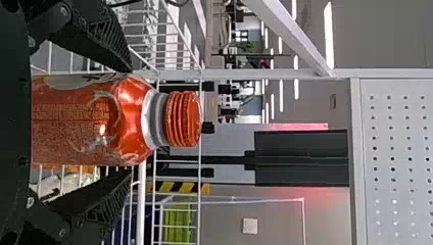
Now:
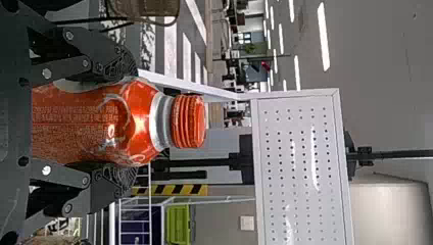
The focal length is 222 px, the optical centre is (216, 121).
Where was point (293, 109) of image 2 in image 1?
[412, 95]
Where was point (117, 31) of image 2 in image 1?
[120, 9]
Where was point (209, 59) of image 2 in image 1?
[208, 53]
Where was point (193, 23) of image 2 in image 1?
[195, 15]
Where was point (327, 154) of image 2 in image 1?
out of view
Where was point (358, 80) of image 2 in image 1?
hidden
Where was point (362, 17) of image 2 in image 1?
[373, 19]
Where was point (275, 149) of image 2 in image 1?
[385, 150]
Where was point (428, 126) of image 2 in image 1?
out of view
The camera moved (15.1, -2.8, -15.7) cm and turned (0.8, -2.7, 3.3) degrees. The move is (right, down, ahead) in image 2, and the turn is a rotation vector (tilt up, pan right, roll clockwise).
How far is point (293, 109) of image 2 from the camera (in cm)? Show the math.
In image 1: (412, 95)
Lens distortion: small
With the camera's turn undone = (412, 95) rotated by (-0.8, 2.7, -3.3) degrees = (429, 85)
Parallax in x = 429 - 293 = 136 px
Pixels from centre = 429 - 216 = 213 px
Depth = (focal length * move right - pixels from centre * move ahead) / parallax = (222 * 15.1 - 213 * (-15.7)) / 136 = (3352.2 - (-3344.1)) / 136 = 6696.3 / 136 = 49.2 cm
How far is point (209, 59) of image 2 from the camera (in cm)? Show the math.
In image 1: (208, 53)
Lens distortion: small
With the camera's turn undone = (208, 53) rotated by (-0.8, 2.7, -3.3) degrees = (215, 57)
Parallax in x = 215 - 209 = 6 px, too small to triangulate
Estimated depth ≈ 632.7 cm
